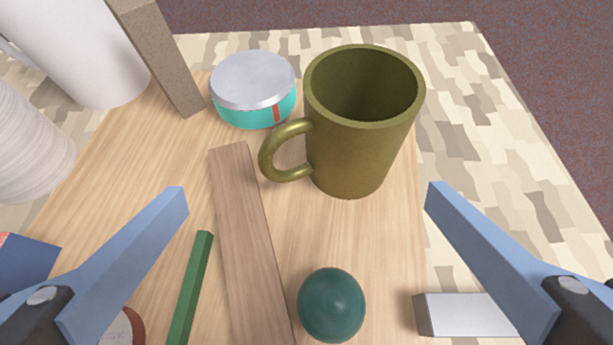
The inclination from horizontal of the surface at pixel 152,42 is 90 deg.
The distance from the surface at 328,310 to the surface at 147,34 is 22.9 cm.
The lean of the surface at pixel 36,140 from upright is 4 deg.
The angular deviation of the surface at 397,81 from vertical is 0 deg.
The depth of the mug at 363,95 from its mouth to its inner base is 8.7 cm.
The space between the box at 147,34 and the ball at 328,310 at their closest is 20.0 cm.
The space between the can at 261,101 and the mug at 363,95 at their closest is 4.1 cm.
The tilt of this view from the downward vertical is 30 deg.
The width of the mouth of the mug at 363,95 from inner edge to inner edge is 6.4 cm.
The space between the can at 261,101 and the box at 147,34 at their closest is 1.0 cm.
